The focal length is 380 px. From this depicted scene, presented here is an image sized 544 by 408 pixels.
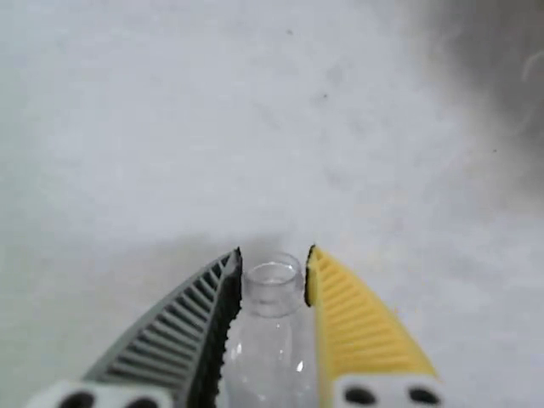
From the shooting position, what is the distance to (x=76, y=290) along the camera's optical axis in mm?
145

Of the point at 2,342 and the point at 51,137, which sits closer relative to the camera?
the point at 51,137

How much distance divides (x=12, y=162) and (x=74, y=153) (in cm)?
2.1

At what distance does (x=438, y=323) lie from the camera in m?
0.153

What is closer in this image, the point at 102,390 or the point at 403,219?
the point at 102,390

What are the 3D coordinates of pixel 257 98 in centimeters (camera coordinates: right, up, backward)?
(-0.4, 3.3, -11.8)

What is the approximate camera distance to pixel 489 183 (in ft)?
0.427

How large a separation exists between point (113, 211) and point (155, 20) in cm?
6.3

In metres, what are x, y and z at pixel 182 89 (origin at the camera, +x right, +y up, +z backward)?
(-0.027, 0.035, -0.117)

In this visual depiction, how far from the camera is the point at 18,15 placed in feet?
0.356

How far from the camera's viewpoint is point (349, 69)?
11.5cm

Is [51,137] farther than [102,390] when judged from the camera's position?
Yes

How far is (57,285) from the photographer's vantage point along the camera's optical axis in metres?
0.144

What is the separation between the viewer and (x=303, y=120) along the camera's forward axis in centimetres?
12.1

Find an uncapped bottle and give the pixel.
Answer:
(268, 348)

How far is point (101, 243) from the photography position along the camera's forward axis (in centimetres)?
13.7

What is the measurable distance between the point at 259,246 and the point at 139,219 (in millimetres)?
43

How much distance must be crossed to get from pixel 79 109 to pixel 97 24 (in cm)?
2.6
